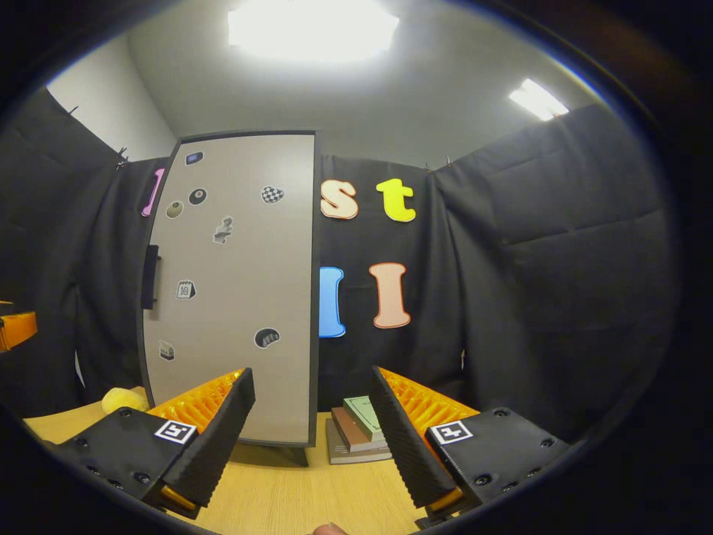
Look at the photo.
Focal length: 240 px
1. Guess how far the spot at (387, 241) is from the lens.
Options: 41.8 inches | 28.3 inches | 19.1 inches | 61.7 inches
41.8 inches
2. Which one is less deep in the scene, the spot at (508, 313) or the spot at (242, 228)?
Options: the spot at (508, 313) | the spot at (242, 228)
the spot at (242, 228)
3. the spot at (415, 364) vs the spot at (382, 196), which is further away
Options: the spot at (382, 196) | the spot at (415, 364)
the spot at (382, 196)
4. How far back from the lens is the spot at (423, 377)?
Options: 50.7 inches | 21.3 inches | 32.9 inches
32.9 inches
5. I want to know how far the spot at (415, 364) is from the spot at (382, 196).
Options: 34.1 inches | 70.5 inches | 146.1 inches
34.1 inches
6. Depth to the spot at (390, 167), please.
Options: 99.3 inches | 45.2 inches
45.2 inches
